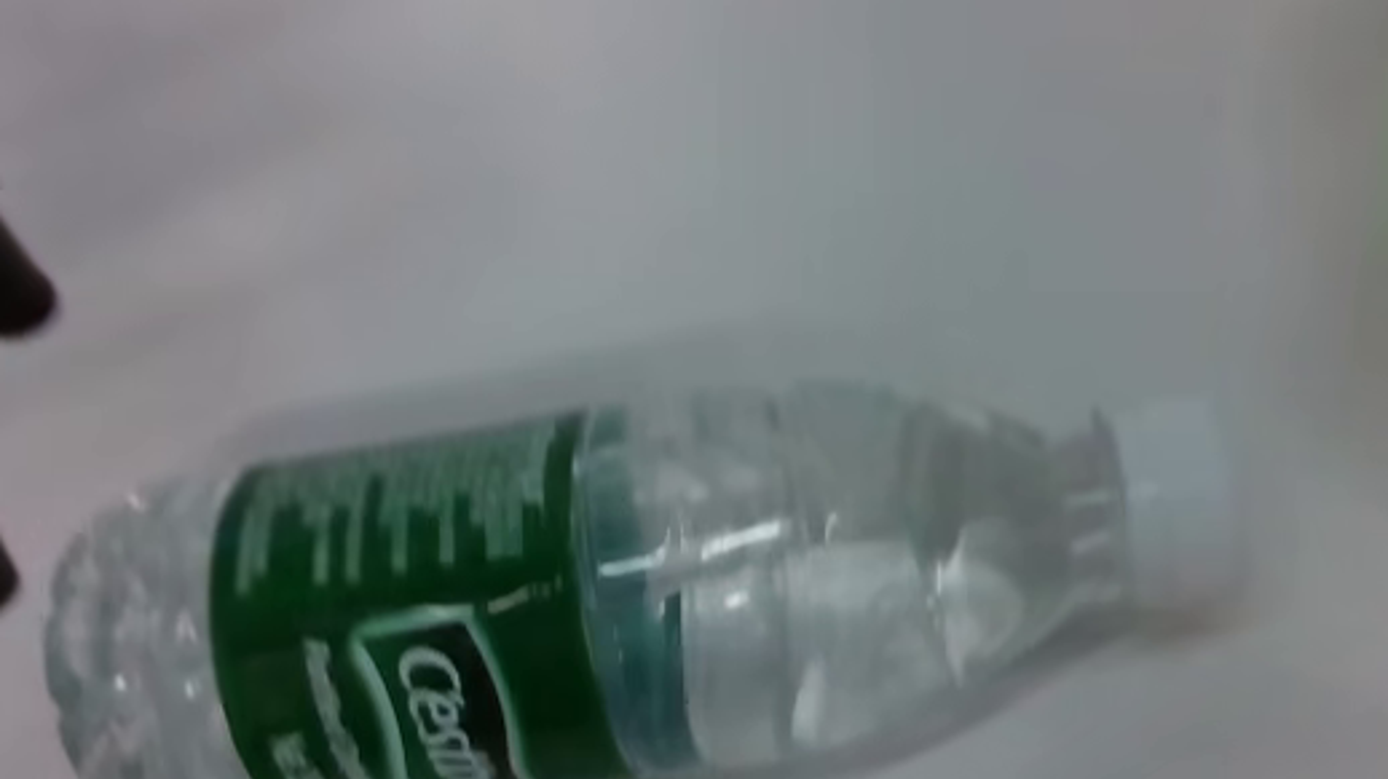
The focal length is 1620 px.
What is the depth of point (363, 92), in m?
0.338
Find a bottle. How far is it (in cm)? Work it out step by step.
Location: (706, 582)
Edges: (46, 667), (1229, 517)
Size in the image = √((1229 - 46)² + (667 - 517)²) = 1192 px
Real size ≈ 17.5 cm
Depth = focal length · real size / size in the image = 1620 · 17.5 / 1192 = 23.8 cm
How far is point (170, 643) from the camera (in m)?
0.234
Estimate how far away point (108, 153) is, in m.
0.341
